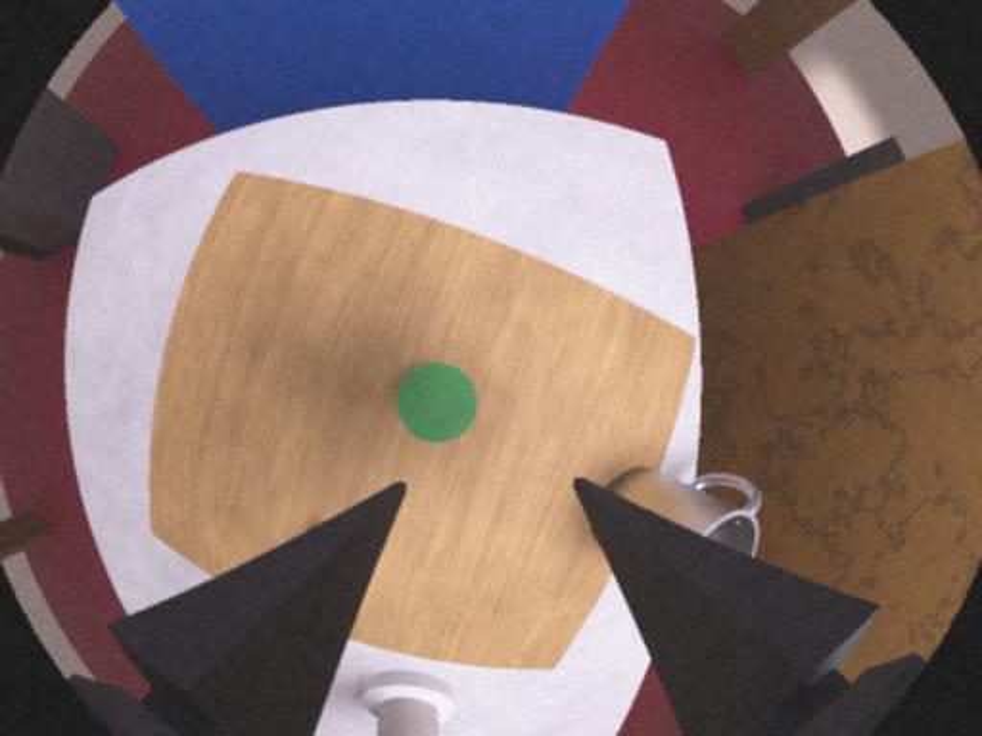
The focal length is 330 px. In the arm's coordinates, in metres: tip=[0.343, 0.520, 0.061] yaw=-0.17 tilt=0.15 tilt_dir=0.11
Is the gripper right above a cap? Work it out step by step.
Cap: pixel (436, 403)
Spot straight below the gripper: (469, 440)
Gap right in the picture ~ -0.020 m
Gap up in the picture ~ 0.027 m
Picture right, in the arm's axes = (cos(yaw), sin(yaw)) = (cos(-0.17), sin(-0.17)) = (0.986, -0.169)
Picture up, in the arm's axes = (-sin(yaw), cos(yaw)) = (0.169, 0.986)
Move = gap right * picture right + gap up * picture up = -0.020 * (0.986, -0.169) + 0.027 * (0.169, 0.986) = (-0.015, 0.030) m
Target = tip + move = (0.343, 0.520) + (-0.015, 0.030) = (0.328, 0.550) m
Distance to move = sqrt((-0.015)**2 + 0.030**2) = 0.034 m
Lined up (within 0.02 m)? 0.034 >= 0.02, so no
